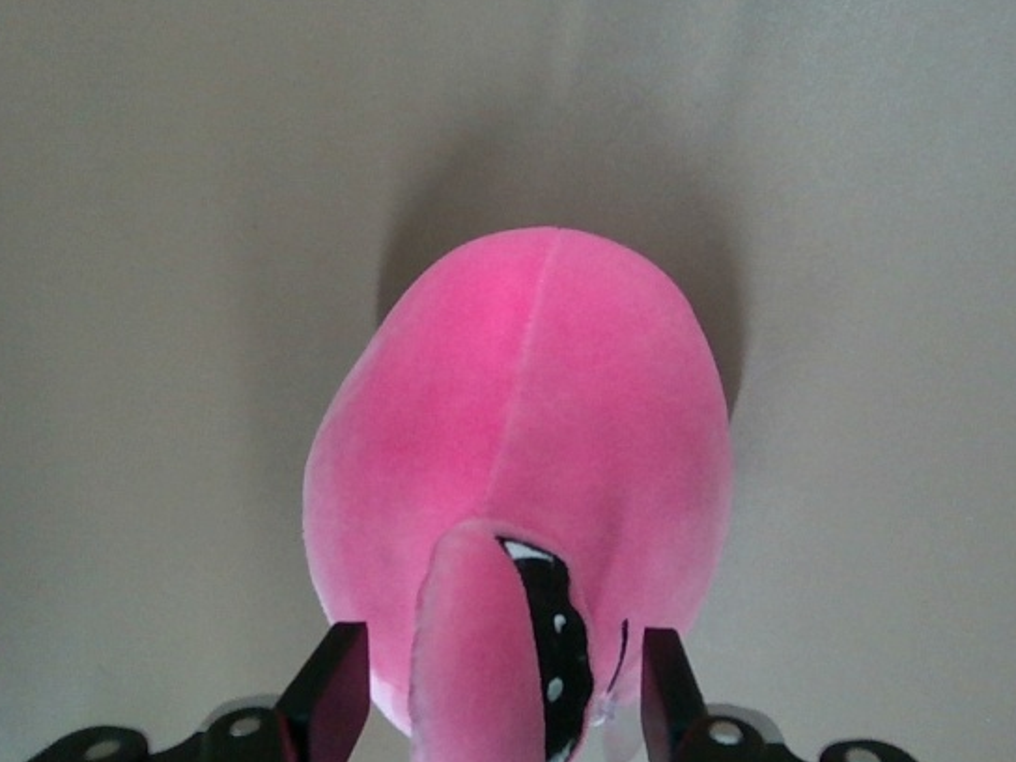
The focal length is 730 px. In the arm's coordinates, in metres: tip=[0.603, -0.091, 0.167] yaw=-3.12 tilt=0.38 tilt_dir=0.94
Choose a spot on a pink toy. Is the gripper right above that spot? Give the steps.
Pink toy: at (516, 493)
Spot straight below the gripper: (503, 690)
Offset right in the image ≈ 0.001 m
Offset up in the image ≈ 0.044 m
Image right, in the arm's axes = (cos(yaw), sin(yaw)) = (cos(-3.12), sin(-3.12)) = (-1.000, -0.022)
Image up, in the arm's axes = (-sin(yaw), cos(yaw)) = (0.022, -1.000)
Move = offset right * image right + offset up * image up = 0.001 * (-1.000, -0.022) + 0.044 * (0.022, -1.000) = (0.000, -0.044) m
New position = tip + move = (0.603, -0.091) + (0.000, -0.044) = (0.603, -0.135) m
Distance to move = sqrt(0.000^2 + (-0.044)^2) = 0.044 m
Lined up (within 0.02 m)? 0.044 >= 0.02, so no
